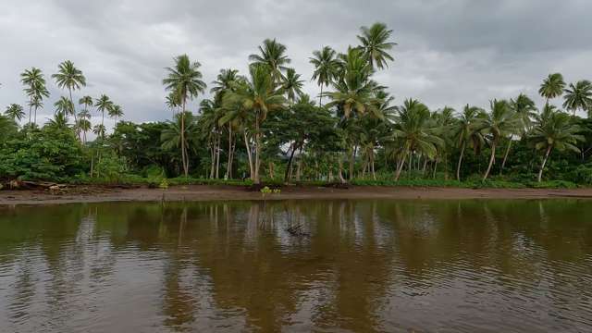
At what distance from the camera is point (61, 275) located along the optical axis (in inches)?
332

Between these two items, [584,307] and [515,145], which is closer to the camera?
[584,307]

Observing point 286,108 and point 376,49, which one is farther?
point 376,49

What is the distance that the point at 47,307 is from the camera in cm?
647

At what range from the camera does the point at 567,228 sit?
15430 mm

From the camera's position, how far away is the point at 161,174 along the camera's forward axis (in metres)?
43.4

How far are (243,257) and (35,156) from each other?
96.8ft

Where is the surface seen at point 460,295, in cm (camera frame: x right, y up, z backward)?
(319, -250, -720)

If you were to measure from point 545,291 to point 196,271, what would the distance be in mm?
7454

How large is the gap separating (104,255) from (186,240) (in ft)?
8.89

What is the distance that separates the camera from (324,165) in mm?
40219

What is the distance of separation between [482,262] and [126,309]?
853 centimetres

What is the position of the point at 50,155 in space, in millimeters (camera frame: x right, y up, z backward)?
(-21280, 922, -32125)

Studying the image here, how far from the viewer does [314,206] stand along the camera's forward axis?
973 inches

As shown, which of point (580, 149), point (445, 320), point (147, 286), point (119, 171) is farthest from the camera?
point (580, 149)

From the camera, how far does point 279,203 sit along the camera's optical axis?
85.7 ft

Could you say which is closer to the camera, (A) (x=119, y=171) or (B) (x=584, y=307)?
(B) (x=584, y=307)

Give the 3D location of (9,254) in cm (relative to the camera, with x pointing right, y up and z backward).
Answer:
(-795, -245, -1030)

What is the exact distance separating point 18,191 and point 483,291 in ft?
105

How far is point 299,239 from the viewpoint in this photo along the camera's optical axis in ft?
41.9

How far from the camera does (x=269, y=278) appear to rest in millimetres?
8180

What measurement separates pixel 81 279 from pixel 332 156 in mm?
31824

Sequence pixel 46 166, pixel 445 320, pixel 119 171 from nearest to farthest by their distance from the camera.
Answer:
pixel 445 320
pixel 46 166
pixel 119 171
